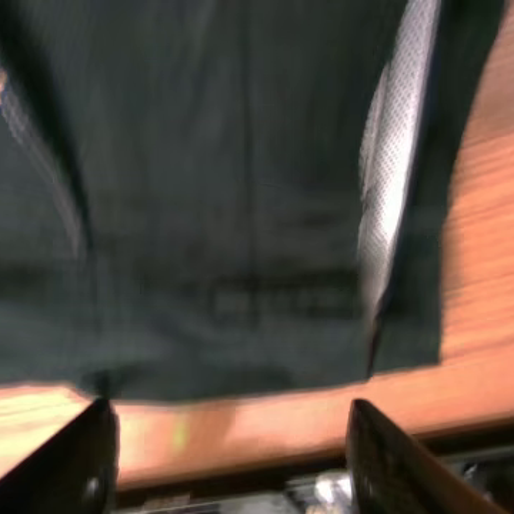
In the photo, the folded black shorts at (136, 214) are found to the left of the gripper.
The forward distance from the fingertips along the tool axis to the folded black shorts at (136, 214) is 0.125 meters.
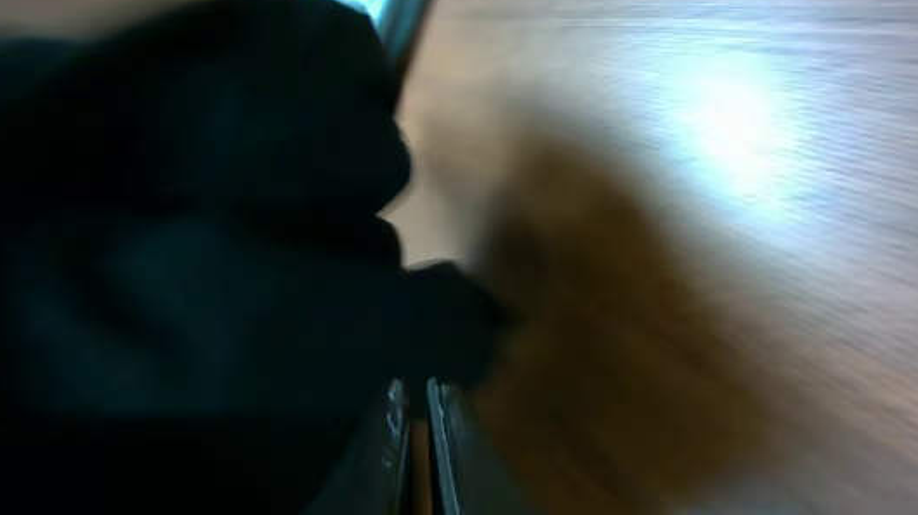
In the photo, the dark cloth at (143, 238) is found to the left of the gripper.
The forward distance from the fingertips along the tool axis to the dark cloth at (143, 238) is 0.076 meters.
